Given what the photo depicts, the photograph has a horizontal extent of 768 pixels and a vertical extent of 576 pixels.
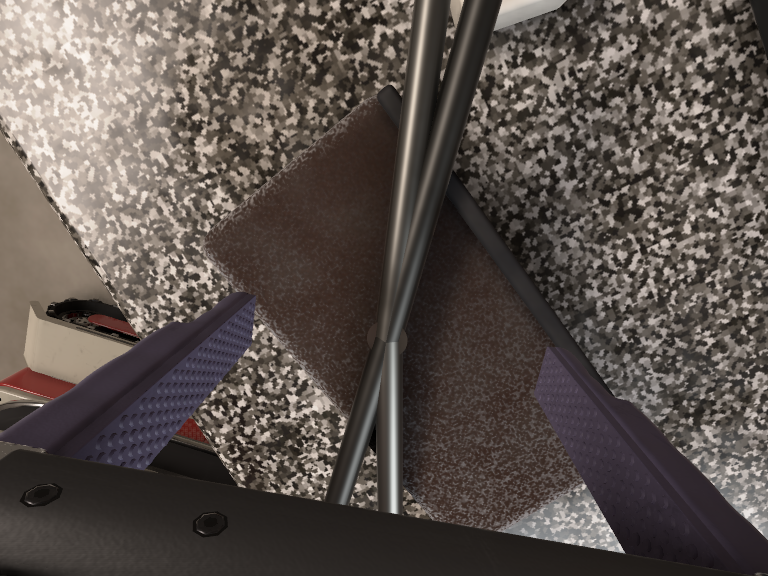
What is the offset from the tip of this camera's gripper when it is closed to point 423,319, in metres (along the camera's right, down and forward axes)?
(0.017, -0.007, 0.063)

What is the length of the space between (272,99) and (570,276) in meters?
0.252

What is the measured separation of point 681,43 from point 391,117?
0.224m

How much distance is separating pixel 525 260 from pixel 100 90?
0.330m

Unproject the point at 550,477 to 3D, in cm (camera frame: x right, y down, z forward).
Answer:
(10.4, 11.9, 29.2)

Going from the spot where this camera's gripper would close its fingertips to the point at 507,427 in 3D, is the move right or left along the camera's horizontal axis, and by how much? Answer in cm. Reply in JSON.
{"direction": "right", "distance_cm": 7.0}

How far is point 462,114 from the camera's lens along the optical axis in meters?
0.210

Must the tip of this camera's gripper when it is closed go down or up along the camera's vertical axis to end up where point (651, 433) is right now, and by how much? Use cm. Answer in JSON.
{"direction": "down", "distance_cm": 1.8}

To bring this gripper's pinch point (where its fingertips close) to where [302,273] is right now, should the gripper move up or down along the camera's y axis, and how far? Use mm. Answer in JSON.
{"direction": "up", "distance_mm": 34}

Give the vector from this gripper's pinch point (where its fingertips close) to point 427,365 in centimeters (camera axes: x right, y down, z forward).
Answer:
(2.0, 2.1, 6.9)

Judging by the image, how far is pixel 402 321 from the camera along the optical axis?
243 mm

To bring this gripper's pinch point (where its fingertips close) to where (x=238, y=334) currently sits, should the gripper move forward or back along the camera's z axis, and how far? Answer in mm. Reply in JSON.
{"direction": "back", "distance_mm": 20}

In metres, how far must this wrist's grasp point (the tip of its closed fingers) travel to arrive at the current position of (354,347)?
0.073

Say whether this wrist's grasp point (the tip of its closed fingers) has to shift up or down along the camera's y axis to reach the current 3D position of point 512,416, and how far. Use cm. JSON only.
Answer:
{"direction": "down", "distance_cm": 5.2}

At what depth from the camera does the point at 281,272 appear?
0.266 metres

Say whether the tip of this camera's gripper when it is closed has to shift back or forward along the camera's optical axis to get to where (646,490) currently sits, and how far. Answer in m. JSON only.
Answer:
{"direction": "back", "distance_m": 0.088}

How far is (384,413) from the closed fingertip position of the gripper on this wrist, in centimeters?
7.2

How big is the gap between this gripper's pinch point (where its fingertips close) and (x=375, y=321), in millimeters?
47

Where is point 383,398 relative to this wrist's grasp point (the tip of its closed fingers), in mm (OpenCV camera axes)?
(-6, 36, 52)

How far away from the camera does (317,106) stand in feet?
1.074
